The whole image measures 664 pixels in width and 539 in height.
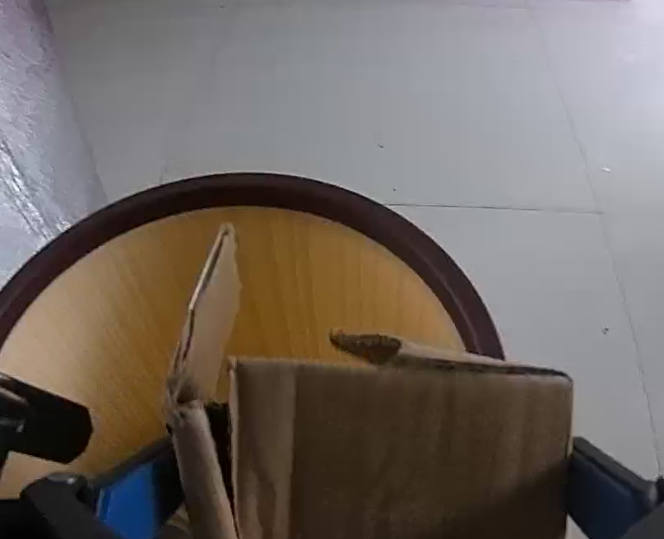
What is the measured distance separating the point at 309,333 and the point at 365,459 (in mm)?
167

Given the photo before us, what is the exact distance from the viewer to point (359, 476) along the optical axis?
115 millimetres

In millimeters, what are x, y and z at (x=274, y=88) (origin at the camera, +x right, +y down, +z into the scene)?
(-127, -389, 1282)

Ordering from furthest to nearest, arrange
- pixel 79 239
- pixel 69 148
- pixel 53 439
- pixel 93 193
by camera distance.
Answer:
pixel 93 193
pixel 69 148
pixel 79 239
pixel 53 439

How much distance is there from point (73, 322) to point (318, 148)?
873 millimetres

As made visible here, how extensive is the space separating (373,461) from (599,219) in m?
0.992

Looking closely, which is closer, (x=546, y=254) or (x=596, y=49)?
(x=546, y=254)

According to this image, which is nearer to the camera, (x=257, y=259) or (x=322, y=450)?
(x=322, y=450)

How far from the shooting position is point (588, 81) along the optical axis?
4.131 feet

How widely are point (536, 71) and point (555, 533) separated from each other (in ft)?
4.406

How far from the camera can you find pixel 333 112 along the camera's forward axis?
47.67 inches

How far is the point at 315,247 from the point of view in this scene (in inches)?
11.66

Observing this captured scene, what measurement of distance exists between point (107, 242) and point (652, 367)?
0.771 metres

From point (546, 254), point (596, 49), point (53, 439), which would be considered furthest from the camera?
point (596, 49)

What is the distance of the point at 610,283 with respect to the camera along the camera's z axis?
0.899 metres

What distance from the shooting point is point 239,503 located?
0.113m

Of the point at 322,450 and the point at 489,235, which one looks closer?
the point at 322,450

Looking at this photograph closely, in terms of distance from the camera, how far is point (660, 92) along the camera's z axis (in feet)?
4.043

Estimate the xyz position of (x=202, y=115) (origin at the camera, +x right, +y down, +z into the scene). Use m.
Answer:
(-0.272, -0.321, 1.239)

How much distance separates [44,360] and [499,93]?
1141 millimetres

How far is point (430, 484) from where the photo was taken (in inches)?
4.53

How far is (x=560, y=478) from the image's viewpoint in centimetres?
11.6

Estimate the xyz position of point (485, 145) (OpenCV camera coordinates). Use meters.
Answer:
(0.288, -0.237, 1.123)
